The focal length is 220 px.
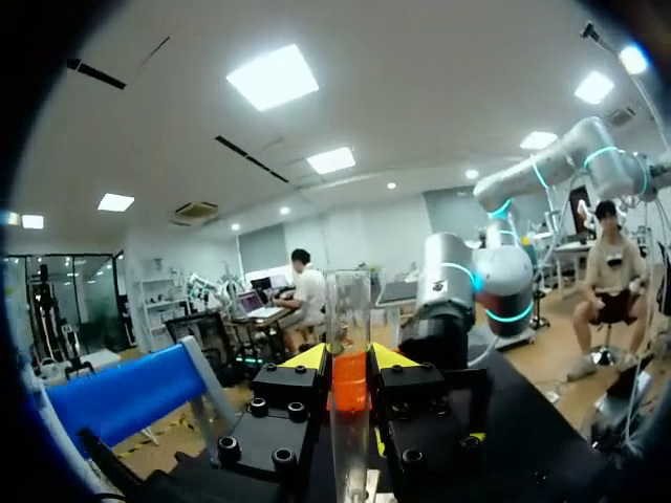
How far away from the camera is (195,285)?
2.324 meters

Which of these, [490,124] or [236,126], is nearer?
[236,126]

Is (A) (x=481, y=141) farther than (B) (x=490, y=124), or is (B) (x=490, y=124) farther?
(A) (x=481, y=141)

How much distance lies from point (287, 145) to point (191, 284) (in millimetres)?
2092

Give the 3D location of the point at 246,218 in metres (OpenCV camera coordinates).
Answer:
(-2.259, -0.996, 4.617)

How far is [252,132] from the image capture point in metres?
1.932

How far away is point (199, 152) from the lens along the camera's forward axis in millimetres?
1906

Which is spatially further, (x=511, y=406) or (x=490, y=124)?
(x=490, y=124)

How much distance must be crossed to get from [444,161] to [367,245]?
2636 millimetres

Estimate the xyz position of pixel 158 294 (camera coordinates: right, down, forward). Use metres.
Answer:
(-3.779, 0.653, 3.260)

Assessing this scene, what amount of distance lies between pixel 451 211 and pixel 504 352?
413.3 centimetres

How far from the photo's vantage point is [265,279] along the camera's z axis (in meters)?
5.793

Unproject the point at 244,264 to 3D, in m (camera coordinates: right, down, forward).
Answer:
(-2.961, 0.061, 5.999)

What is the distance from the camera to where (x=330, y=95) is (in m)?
1.669

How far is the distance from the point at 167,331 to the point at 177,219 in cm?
223.5

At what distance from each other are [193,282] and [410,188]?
177.57 inches

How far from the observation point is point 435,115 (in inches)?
84.39

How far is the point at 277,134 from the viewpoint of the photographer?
6.944 feet

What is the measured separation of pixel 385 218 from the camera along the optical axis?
5247 millimetres

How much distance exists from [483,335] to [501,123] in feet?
9.537

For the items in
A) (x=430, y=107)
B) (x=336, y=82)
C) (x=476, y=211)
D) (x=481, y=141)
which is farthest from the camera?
(x=476, y=211)

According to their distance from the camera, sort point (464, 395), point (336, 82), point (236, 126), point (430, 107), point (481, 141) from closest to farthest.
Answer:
point (464, 395)
point (336, 82)
point (236, 126)
point (430, 107)
point (481, 141)

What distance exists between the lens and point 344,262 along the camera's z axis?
5368mm
